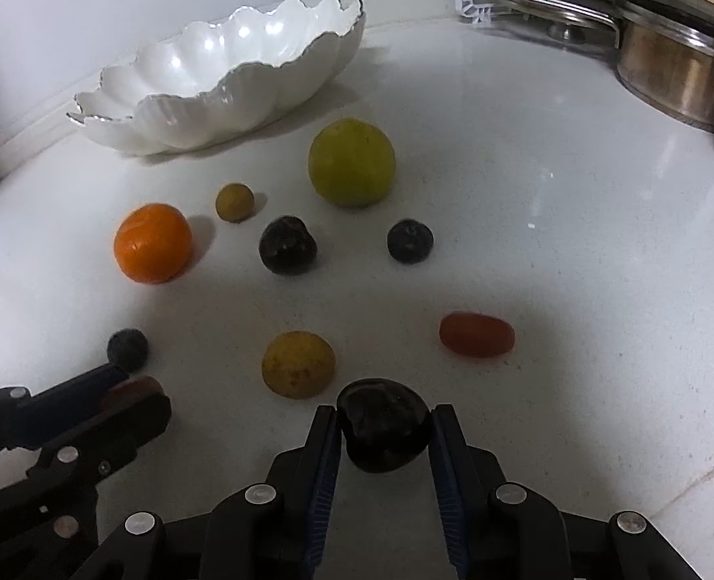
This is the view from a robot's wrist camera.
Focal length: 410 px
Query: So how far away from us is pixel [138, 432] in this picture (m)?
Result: 0.120 meters.
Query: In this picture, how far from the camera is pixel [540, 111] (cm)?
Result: 27.9 centimeters.
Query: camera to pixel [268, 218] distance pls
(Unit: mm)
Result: 230 millimeters.
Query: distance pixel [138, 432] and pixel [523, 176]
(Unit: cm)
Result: 23.8 centimeters.
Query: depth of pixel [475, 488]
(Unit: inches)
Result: 3.0 inches.
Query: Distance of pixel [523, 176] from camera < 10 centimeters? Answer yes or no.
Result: No.
